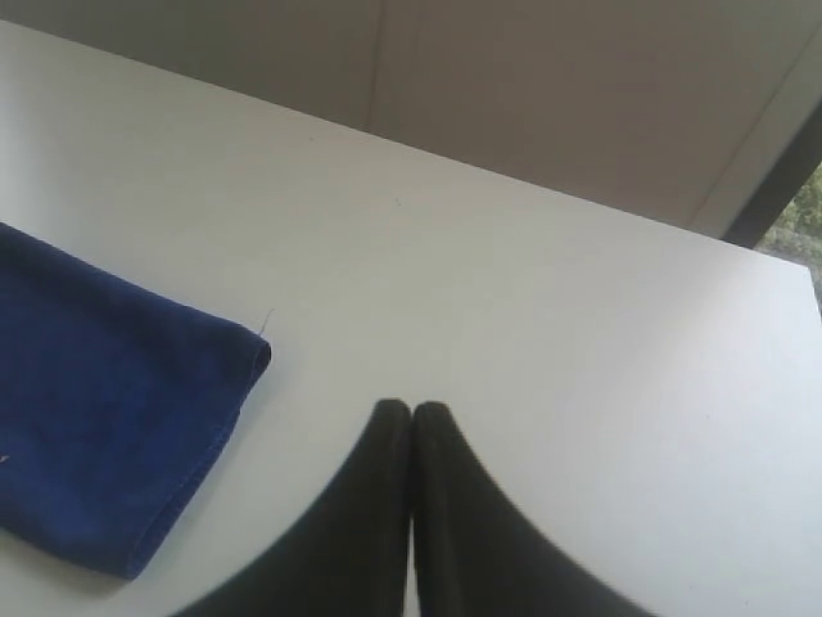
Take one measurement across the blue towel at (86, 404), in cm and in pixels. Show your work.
Physical span ~ 17.9 cm
Opposite edges: (28, 540), (137, 286)
Span in pixels = sqrt((137 - 28)**2 + (540 - 286)**2) = 276 px
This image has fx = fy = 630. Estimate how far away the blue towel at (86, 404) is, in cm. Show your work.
Distance from the camera = focal length * physical span / span in pixels = 630 * 17.9 / 276 = 40.9 cm
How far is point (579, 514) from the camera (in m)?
0.419
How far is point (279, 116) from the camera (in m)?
0.692
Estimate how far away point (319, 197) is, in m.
0.605
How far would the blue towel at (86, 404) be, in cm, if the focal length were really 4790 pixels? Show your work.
Distance from the camera = focal length * physical span / span in pixels = 4790 * 17.9 / 276 = 310.7 cm
